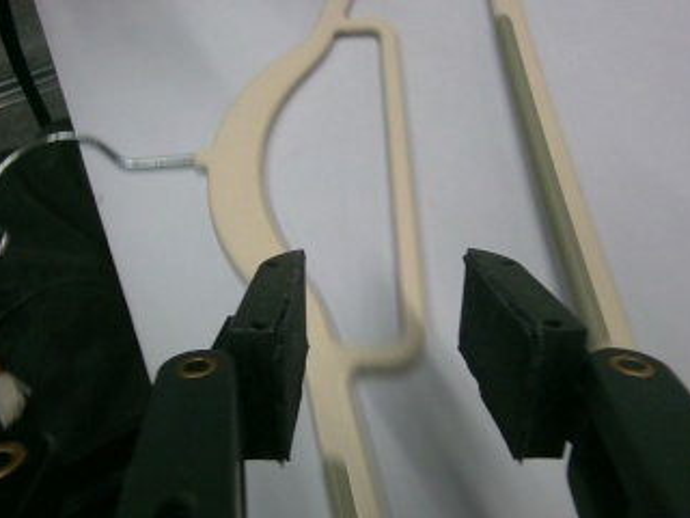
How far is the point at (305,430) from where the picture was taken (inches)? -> 4.9 inches from the camera.
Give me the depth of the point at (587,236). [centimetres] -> Roughly 14.9 centimetres.
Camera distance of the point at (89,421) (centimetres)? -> Somewhere near 21.2 centimetres.
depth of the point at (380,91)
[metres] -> Maybe 0.187 metres.
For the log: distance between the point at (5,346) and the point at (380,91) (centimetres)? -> approx 21.1 centimetres
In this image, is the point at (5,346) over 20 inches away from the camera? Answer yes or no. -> No
